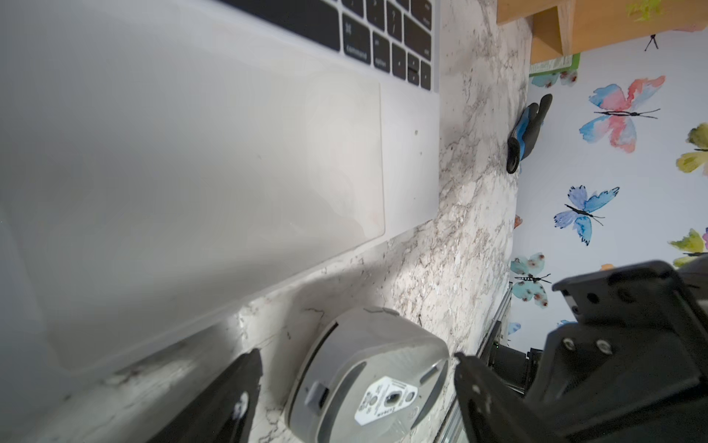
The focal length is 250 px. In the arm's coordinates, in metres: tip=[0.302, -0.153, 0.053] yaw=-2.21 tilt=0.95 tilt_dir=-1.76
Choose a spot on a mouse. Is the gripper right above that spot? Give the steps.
Mouse: at (368, 375)
Spot straight below the gripper: (317, 345)
Gap right in the image ≈ 0.011 m
Gap up in the image ≈ -0.012 m
Image right, in the arm's axes = (cos(yaw), sin(yaw)) = (cos(-2.21), sin(-2.21)) = (-0.597, -0.803)
Image up, in the arm's axes = (-sin(yaw), cos(yaw)) = (0.803, -0.597)
Move = gap right × image right + gap up × image up = 0.011 × (-0.597, -0.803) + (-0.012) × (0.803, -0.597) = (-0.016, -0.002) m
Goal = tip + move = (0.302, -0.153) + (-0.016, -0.002) = (0.286, -0.155) m
Distance to move = √((-0.016)² + (-0.002)²) = 0.016 m
Lined up (within 0.02 m)? 0.016 < 0.02, so yes
